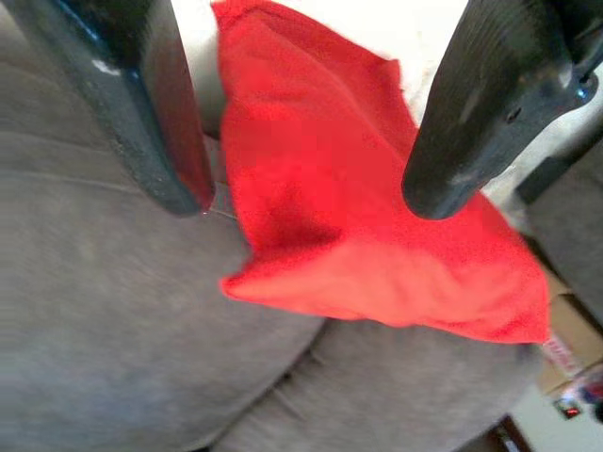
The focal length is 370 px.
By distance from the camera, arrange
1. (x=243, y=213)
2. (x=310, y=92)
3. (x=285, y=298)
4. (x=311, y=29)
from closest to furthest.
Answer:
(x=285, y=298)
(x=243, y=213)
(x=310, y=92)
(x=311, y=29)

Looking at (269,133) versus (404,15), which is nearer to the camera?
(269,133)

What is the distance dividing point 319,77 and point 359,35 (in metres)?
0.278

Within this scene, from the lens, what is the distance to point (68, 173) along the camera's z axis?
31.9 cm

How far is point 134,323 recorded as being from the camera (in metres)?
0.365

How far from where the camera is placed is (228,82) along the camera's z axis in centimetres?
45.6

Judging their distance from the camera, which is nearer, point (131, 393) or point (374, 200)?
point (374, 200)

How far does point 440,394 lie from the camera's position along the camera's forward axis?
1.354 feet

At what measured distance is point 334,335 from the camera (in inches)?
17.55

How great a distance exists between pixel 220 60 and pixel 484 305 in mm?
444

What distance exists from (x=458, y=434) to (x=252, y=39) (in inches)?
22.50

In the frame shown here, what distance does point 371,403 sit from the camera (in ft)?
1.419

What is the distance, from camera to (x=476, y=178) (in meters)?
0.076

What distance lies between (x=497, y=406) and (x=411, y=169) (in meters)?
0.463

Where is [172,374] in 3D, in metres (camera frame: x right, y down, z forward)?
(-0.153, 0.175, 0.430)

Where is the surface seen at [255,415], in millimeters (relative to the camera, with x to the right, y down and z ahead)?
(-74, 287, 552)

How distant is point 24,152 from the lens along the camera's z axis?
30.7 centimetres

